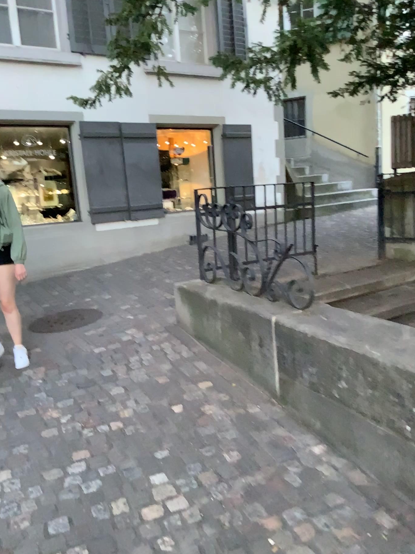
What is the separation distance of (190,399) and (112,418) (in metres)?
0.50

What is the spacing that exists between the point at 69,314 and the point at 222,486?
2.94 m

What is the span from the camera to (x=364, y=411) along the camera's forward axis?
230 centimetres

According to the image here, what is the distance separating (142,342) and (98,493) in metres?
1.87

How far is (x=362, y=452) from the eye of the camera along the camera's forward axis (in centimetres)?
234

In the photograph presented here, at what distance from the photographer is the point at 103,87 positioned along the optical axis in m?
2.79

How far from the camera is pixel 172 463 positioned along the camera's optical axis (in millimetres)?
2465

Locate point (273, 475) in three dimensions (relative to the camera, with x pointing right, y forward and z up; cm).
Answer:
(31, 235, -95)

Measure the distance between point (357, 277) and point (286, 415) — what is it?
8.21ft

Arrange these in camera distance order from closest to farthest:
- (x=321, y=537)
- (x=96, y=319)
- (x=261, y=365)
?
(x=321, y=537)
(x=261, y=365)
(x=96, y=319)

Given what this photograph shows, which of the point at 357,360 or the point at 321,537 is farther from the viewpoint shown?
the point at 357,360

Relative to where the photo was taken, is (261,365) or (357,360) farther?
(261,365)

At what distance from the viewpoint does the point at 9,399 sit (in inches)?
127

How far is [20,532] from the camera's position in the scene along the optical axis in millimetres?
2035

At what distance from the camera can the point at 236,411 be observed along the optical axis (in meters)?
2.95

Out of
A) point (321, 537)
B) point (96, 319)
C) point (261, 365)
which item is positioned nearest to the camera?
point (321, 537)

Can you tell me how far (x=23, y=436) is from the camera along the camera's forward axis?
2.79 metres

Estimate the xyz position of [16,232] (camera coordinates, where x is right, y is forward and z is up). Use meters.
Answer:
(-1.39, 3.54, 0.33)

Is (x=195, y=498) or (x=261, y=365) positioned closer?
(x=195, y=498)

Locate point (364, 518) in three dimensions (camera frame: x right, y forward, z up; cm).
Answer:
(66, 205, -101)

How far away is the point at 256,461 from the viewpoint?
2.46 meters

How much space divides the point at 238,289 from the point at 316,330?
49.0 inches

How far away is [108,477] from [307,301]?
1.66 meters
